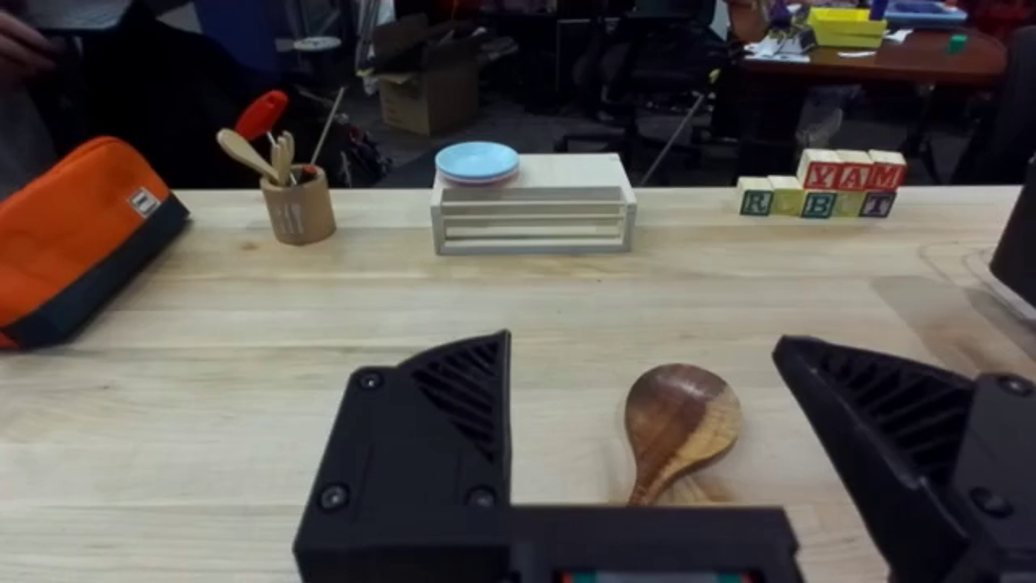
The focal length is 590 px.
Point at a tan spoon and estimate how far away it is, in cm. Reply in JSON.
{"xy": [682, 402], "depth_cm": 38.2}
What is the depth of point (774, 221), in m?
0.601
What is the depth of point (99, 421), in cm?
39.1
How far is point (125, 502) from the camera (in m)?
0.340
